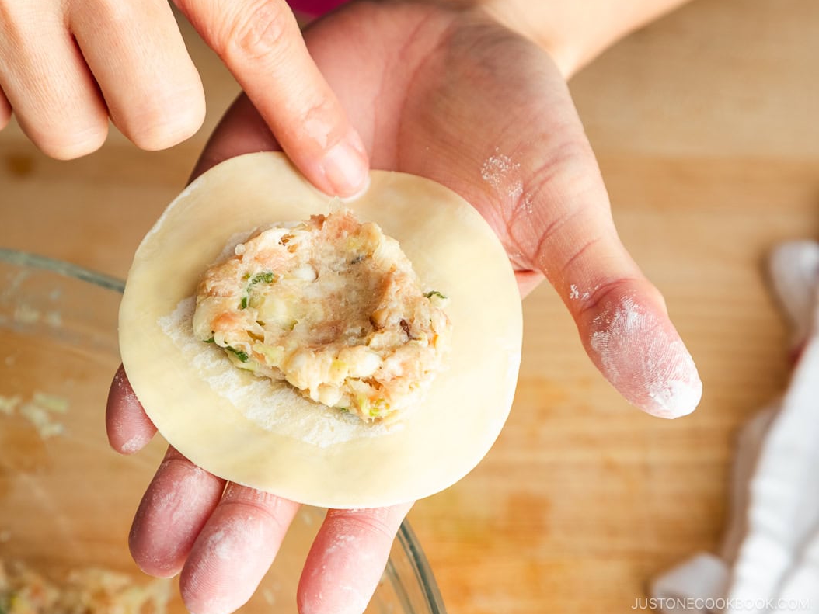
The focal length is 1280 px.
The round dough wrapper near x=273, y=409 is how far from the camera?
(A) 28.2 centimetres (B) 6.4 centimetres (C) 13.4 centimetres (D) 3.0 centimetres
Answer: A
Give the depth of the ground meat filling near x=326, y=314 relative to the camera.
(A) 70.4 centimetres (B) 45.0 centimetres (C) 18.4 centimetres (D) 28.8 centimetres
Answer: D
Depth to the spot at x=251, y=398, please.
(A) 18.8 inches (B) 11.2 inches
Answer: B
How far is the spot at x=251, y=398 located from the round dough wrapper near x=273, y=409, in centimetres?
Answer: 0.6 centimetres
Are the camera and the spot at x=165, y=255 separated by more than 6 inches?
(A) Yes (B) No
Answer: A
